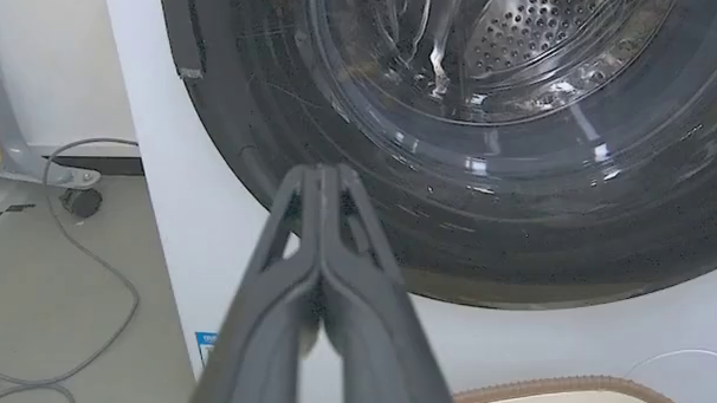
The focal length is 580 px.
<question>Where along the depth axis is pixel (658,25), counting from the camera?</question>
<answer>43.2 cm</answer>
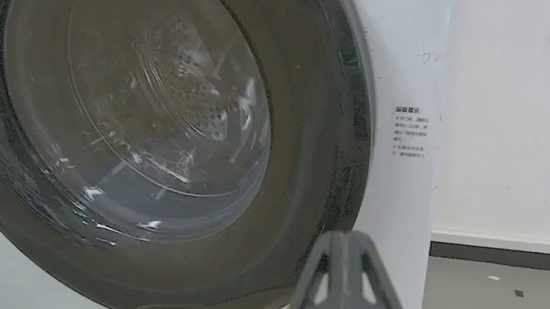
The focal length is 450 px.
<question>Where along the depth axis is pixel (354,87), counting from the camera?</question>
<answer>35.4 cm</answer>
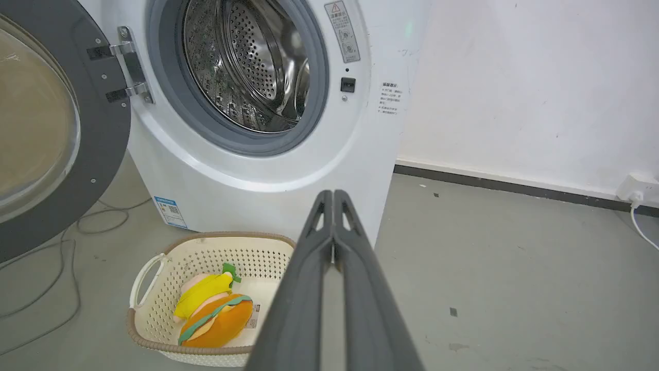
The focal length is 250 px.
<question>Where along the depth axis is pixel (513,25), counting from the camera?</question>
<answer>66.6 cm</answer>
